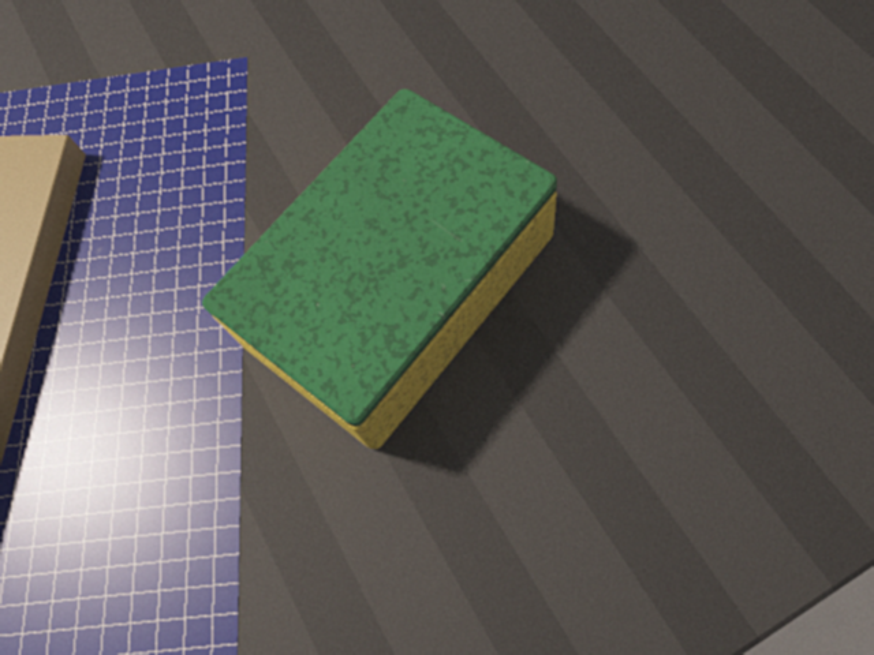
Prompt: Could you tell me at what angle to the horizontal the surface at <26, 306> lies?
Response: 89 deg.

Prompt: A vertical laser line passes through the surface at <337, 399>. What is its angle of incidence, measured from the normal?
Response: 1 deg.

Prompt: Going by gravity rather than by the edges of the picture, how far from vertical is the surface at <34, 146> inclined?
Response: 90 deg.

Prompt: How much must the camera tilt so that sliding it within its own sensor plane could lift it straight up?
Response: 67 deg.

